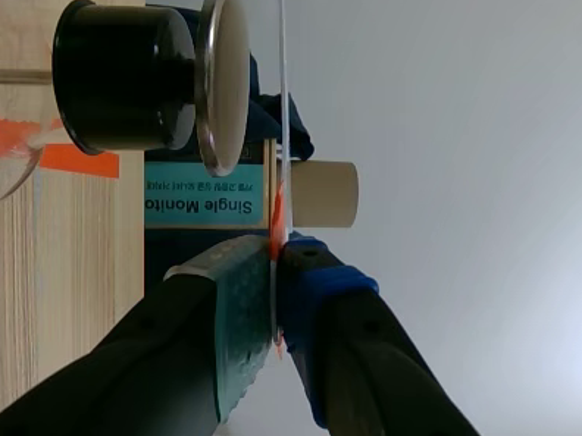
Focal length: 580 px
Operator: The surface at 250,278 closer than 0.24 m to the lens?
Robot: Yes
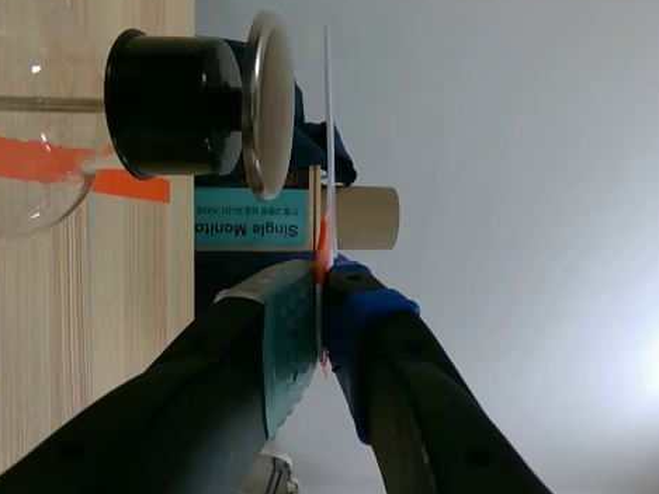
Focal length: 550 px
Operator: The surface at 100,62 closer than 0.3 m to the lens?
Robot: Yes
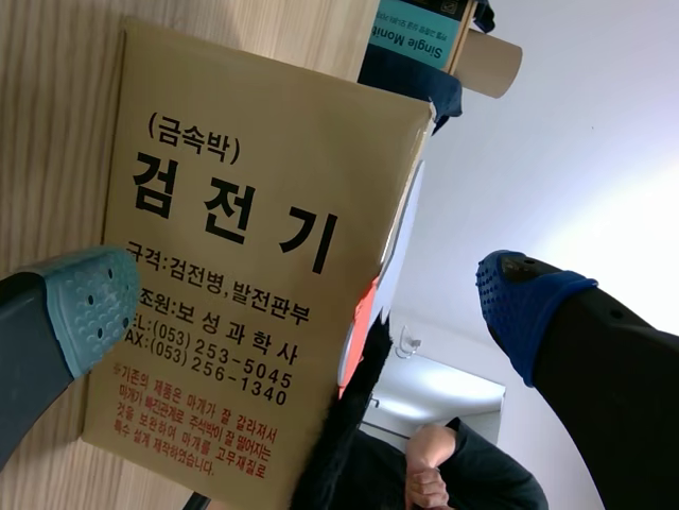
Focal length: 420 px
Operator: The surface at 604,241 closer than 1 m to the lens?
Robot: No
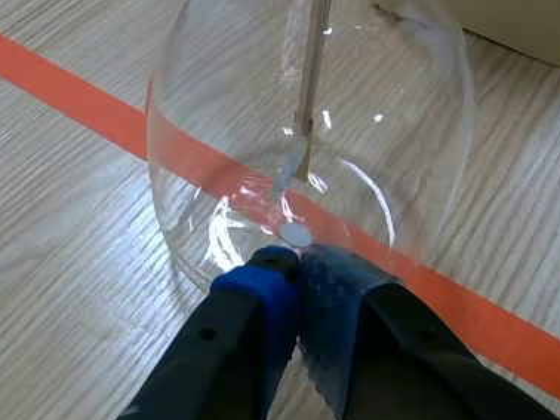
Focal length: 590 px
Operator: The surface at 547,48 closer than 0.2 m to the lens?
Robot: No
